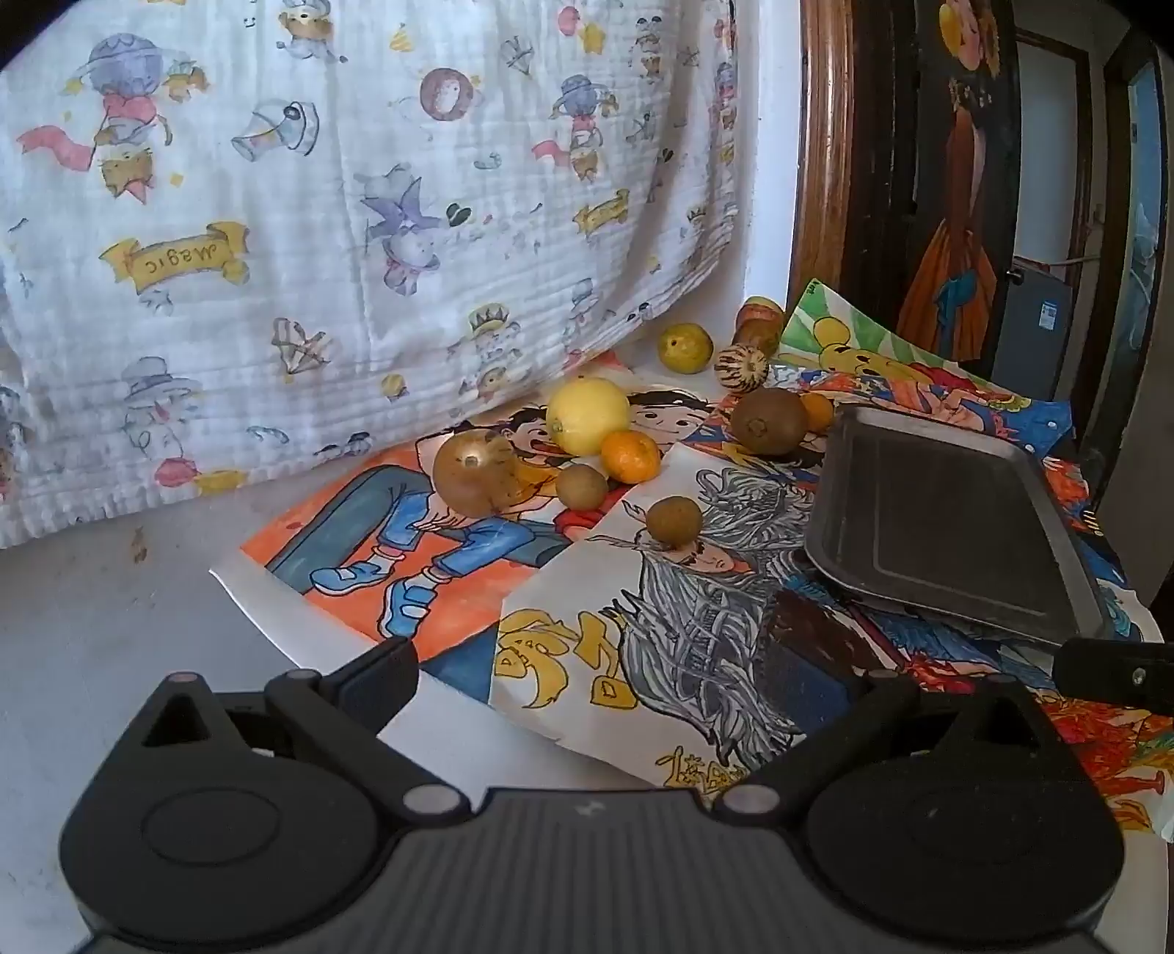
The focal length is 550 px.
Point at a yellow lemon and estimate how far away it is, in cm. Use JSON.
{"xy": [687, 349], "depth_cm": 53.0}
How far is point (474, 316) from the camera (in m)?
0.322
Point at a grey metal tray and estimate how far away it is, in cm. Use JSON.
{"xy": [927, 514], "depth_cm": 32.8}
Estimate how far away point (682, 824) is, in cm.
5.5
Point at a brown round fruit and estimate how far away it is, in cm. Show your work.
Position in the image: (674, 518)
Edges: (650, 534), (700, 509)
Size in the image = √((700 − 650)² + (534 − 509)²) = 56 px
Physical size ≈ 3.0 cm
Distance from the camera = focal length × physical size ÷ size in the image = 550 × 3.0 ÷ 56 = 29.5 cm
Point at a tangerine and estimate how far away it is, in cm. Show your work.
Position in the image: (629, 455)
Edges: (601, 457), (660, 457)
Size in the image = 660 − 601 = 59 px
Physical size ≈ 3.7 cm
Distance from the camera = focal length × physical size ÷ size in the image = 550 × 3.7 ÷ 59 = 34.5 cm
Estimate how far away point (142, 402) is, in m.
0.185
